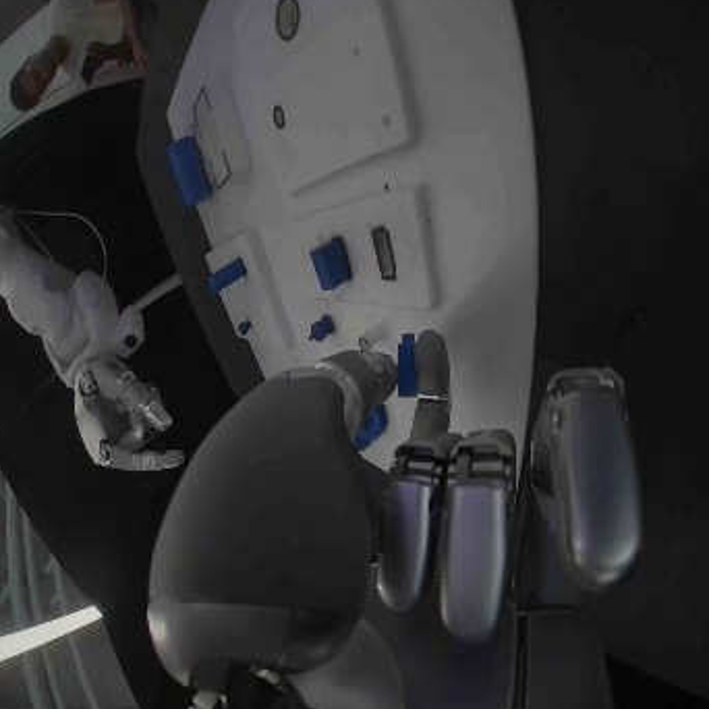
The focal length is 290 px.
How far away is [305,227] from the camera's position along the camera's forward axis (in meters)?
0.191

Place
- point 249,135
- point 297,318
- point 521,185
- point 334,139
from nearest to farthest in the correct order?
point 521,185, point 334,139, point 249,135, point 297,318

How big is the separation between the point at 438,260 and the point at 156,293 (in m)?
1.825

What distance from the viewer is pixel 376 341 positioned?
0.192m

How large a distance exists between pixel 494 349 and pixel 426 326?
0.140 ft

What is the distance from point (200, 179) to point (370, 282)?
0.239m

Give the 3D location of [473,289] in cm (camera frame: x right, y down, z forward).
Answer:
(5.8, -2.7, 13.2)

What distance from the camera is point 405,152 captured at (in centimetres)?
12.5

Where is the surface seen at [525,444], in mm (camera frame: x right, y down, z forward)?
(100, 40, 144)

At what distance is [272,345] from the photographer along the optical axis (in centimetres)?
32.6

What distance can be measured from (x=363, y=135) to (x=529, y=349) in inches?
4.51

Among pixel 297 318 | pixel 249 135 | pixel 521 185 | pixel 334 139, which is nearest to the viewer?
pixel 521 185

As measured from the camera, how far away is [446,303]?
0.147m

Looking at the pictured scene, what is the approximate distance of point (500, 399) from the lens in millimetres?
146

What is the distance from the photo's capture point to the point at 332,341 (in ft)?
0.830

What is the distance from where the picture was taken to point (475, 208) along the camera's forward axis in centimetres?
11.4

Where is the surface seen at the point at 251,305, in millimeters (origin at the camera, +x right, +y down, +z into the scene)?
(-118, -47, 319)

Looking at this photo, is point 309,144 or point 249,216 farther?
point 249,216

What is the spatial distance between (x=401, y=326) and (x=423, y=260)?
5.1cm

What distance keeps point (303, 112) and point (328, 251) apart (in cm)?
6.9

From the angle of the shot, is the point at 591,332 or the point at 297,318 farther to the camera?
the point at 297,318

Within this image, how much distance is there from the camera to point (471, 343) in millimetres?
146

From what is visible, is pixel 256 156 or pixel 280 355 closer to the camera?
pixel 256 156
